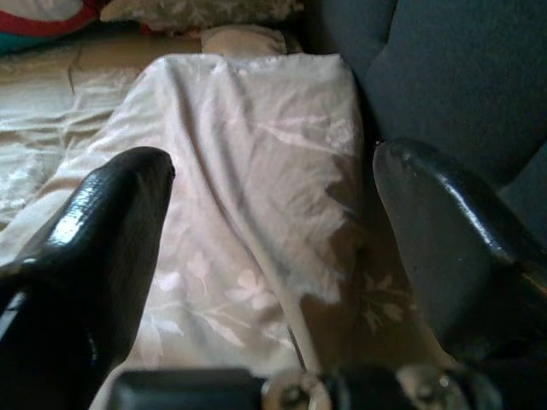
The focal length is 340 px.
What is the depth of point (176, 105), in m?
0.457
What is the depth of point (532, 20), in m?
0.226
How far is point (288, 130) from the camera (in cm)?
40.8
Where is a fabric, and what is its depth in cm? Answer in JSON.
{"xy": [172, 14], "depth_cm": 73.8}
